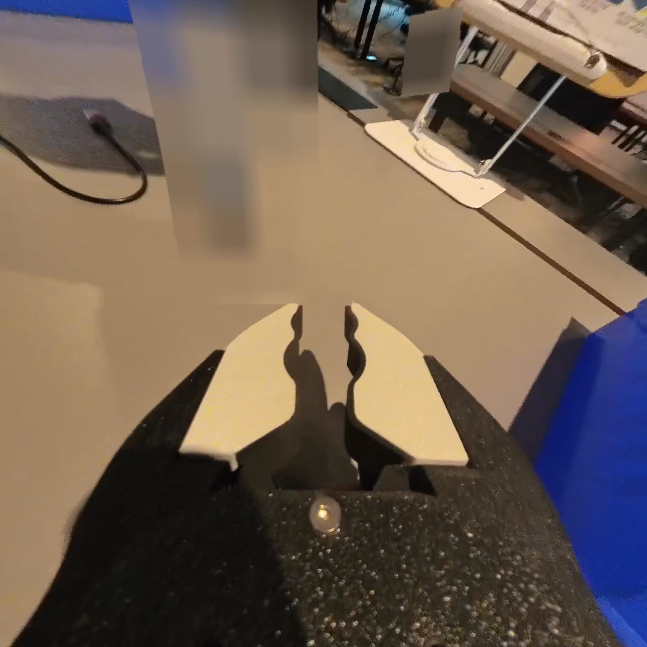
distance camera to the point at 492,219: 39.2 centimeters
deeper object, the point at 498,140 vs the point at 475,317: the point at 498,140
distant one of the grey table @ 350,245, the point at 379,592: the grey table @ 350,245
